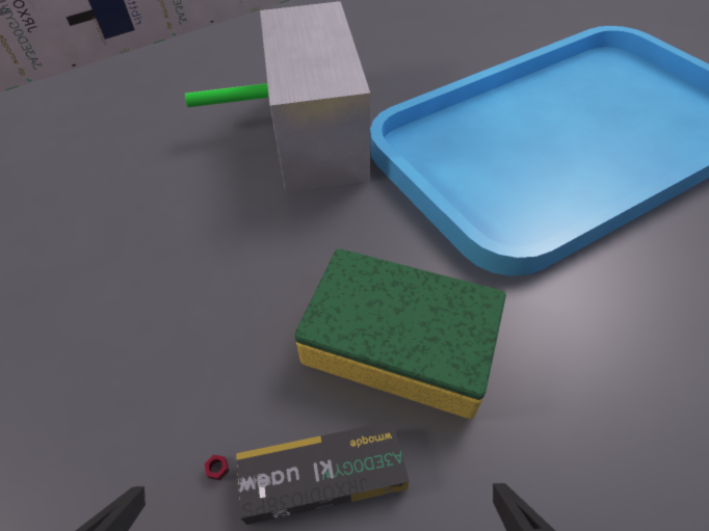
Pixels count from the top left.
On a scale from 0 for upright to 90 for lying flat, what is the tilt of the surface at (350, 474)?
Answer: ~90 deg
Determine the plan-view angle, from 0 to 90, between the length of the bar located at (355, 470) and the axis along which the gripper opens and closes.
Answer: ~11 deg
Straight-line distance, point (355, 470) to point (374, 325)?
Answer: ~66 mm
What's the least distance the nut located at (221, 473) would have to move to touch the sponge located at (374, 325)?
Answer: ~59 mm
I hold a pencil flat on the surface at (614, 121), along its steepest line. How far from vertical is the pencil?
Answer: ~90 deg
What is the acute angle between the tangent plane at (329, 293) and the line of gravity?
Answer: ~90 deg
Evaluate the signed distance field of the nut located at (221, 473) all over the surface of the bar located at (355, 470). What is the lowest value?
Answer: ~6 mm
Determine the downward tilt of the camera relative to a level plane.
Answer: ~52 deg
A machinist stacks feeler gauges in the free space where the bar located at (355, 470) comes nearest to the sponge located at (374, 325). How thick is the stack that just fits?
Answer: ~17 mm
